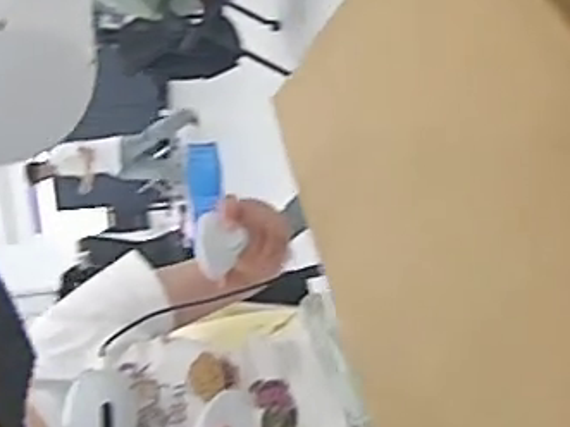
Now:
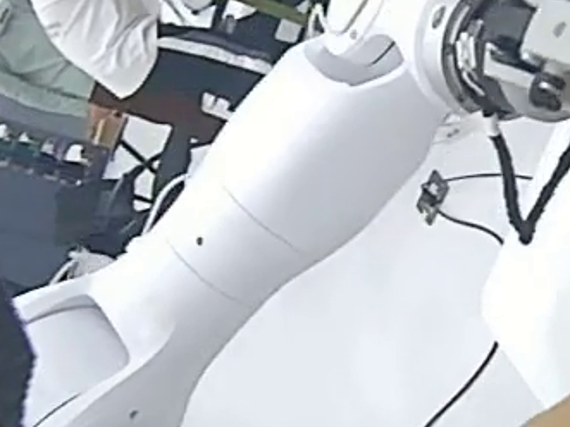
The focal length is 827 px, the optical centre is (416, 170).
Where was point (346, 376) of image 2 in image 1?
hidden
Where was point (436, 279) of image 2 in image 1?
hidden
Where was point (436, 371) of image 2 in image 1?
hidden
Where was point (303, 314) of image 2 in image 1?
hidden
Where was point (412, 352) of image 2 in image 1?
hidden
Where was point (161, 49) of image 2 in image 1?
out of view
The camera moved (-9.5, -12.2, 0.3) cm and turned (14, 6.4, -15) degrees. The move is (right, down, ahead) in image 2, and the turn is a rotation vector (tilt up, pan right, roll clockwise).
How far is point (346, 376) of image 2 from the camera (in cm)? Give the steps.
Match in image 1: hidden, so can't triangulate
Estimated depth ≈ 229.2 cm
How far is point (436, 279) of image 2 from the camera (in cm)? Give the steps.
Match in image 1: hidden, so can't triangulate
Estimated depth ≈ 204.5 cm
